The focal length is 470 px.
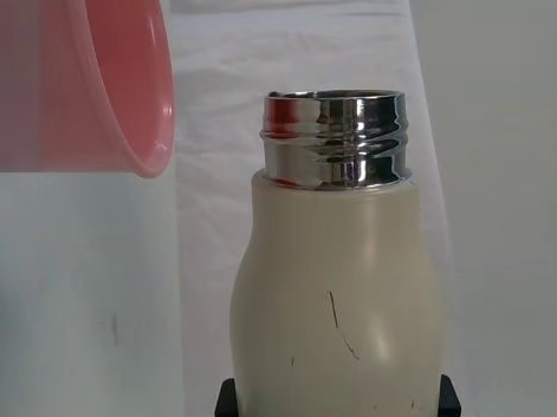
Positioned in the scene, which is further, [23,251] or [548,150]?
[548,150]

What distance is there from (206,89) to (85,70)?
20.54 inches

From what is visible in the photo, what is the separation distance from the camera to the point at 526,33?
26.46 inches

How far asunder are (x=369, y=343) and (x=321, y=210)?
0.040 m

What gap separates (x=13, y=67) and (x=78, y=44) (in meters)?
0.014

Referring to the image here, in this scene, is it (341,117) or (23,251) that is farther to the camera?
(23,251)

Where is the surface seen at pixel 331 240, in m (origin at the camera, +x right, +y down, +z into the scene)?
(0.014, 0.009, 0.125)

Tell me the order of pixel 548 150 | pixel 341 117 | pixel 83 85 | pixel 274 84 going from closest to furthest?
pixel 83 85
pixel 341 117
pixel 274 84
pixel 548 150

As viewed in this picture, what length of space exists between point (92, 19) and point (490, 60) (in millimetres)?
660

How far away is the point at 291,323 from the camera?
13.1 cm

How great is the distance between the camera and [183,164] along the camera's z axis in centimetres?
57.0

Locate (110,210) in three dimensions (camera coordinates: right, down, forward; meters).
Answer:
(-0.110, 0.002, 0.317)

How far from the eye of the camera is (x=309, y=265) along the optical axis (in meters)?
0.128

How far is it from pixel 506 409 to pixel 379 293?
2.344ft

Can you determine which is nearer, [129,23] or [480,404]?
[129,23]

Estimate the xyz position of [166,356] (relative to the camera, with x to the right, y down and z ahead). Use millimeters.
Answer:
(-95, 126, 397)

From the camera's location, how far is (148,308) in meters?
0.368

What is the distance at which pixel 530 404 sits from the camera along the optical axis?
2.238 ft

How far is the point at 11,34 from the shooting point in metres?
0.091

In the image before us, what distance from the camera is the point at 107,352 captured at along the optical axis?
28.1 cm

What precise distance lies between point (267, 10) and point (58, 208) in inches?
18.51

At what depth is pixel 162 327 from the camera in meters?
0.396

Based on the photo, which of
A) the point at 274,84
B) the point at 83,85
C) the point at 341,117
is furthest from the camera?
the point at 274,84
